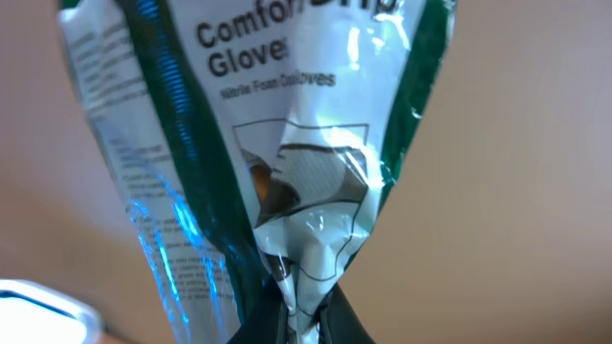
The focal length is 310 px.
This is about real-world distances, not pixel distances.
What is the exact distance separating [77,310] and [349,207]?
297 millimetres

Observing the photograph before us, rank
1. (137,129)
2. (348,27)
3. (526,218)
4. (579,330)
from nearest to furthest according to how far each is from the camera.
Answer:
1. (348,27)
2. (137,129)
3. (526,218)
4. (579,330)

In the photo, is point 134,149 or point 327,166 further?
point 134,149

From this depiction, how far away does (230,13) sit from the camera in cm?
7.5

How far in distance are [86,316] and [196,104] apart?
279 mm

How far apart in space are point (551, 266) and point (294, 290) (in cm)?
37.6

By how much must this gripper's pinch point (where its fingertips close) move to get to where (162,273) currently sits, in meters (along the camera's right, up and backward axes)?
(-0.050, -0.002, -0.016)

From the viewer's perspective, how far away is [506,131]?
247 millimetres

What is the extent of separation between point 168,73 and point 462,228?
292 millimetres

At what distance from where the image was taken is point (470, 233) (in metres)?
0.296

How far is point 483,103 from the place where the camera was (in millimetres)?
234

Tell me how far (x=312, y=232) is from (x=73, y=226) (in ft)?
0.889

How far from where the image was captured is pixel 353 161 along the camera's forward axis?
0.245ft

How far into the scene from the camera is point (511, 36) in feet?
0.697

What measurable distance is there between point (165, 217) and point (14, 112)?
0.198 m

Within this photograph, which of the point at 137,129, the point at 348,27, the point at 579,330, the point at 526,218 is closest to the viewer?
the point at 348,27

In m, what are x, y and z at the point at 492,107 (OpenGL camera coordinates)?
(0.146, 0.049, -0.236)

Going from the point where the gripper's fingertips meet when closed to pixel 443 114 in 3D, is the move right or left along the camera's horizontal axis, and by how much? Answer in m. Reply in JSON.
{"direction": "right", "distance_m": 0.107}

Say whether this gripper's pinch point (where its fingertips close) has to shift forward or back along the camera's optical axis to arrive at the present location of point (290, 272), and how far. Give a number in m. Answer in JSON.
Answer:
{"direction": "back", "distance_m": 0.019}

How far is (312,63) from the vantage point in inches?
2.73

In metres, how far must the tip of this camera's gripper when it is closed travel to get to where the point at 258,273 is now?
0.014

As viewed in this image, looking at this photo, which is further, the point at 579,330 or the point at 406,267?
the point at 579,330

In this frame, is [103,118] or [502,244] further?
[502,244]

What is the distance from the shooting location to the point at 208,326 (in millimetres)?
110

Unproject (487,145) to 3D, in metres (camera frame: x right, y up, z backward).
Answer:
(0.150, 0.021, -0.252)

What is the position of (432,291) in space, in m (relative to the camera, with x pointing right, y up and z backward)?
(0.139, -0.130, -0.331)

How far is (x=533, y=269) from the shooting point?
1.078ft
